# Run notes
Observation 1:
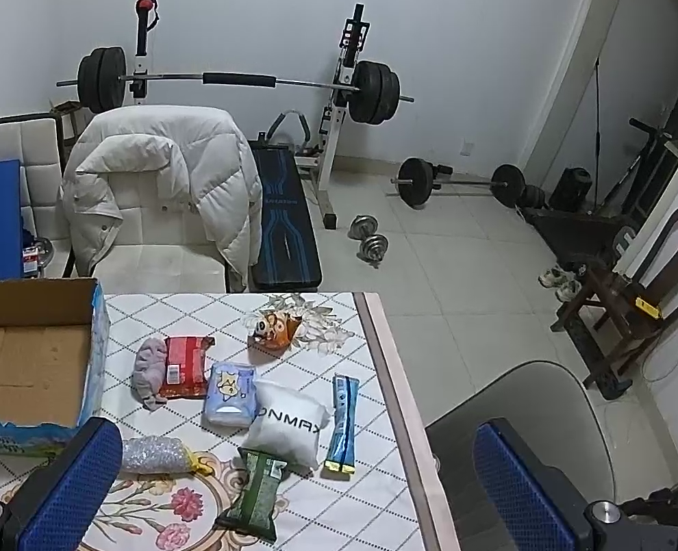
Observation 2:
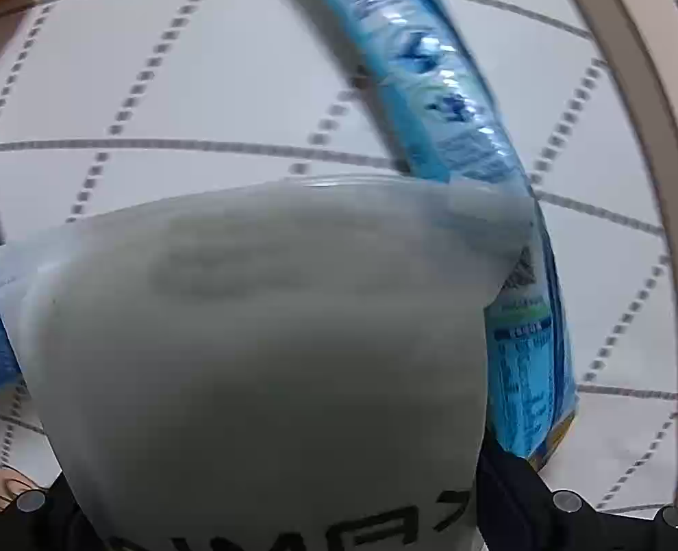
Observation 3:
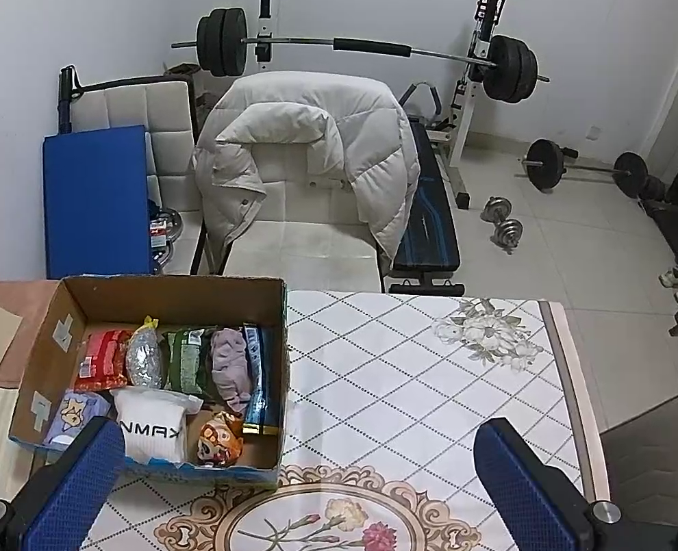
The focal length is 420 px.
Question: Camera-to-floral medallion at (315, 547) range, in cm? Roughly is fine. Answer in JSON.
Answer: {"value_cm": 44}

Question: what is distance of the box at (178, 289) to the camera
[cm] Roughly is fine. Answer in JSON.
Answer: {"value_cm": 56}

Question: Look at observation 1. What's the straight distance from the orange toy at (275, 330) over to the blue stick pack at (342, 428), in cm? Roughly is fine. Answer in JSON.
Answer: {"value_cm": 20}

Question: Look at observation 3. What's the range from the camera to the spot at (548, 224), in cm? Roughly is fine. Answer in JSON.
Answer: {"value_cm": 202}

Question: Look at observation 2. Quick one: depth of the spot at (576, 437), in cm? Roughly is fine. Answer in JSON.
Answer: {"value_cm": 14}

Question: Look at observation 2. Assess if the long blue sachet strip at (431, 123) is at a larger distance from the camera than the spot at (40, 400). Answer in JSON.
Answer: {"value": true}

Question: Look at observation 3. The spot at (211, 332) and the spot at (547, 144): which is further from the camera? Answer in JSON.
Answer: {"value": "spot at (547, 144)"}

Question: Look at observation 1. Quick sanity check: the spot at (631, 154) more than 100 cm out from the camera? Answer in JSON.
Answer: {"value": true}

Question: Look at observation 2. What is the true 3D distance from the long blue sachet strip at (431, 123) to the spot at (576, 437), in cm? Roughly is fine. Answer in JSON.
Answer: {"value_cm": 13}

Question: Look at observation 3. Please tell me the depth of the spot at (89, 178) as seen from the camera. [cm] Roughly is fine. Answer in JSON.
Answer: {"value_cm": 97}

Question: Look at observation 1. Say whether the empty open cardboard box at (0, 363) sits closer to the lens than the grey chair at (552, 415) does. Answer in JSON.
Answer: {"value": true}

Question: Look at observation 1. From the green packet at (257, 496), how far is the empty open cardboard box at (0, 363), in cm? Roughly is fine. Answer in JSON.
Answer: {"value_cm": 50}

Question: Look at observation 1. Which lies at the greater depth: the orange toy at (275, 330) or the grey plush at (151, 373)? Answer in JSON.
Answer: {"value": "orange toy"}

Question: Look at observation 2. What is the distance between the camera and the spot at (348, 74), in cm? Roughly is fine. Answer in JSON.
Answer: {"value_cm": 12}

